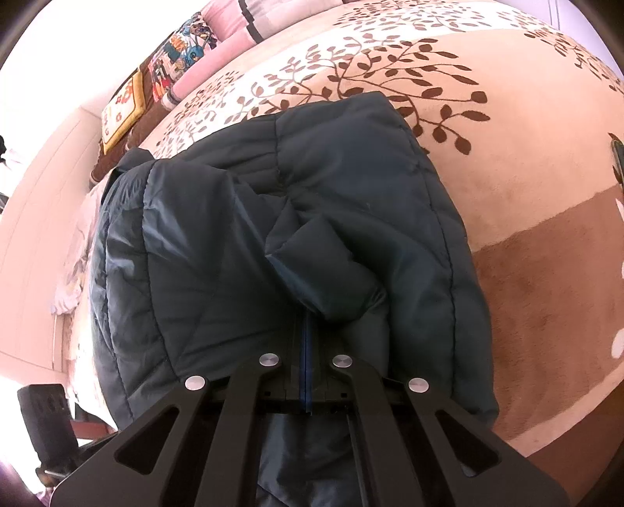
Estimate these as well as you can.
Comparing how far the spot at pixel 381,144 and the spot at pixel 445,255 are from the camera, the nearer is the spot at pixel 445,255.
Between the spot at pixel 143,130 and the spot at pixel 192,83, the distance is 317 mm.
Looking through the camera, the spot at pixel 350,320 is about 101 mm away.
The spot at pixel 445,255 and the spot at pixel 392,348 sit about 47 mm from each other.
The z-distance from the camera to the spot at pixel 396,258 is 101 mm.
Relative to the camera, the spot at pixel 192,83 sits at a depth of 636 mm.
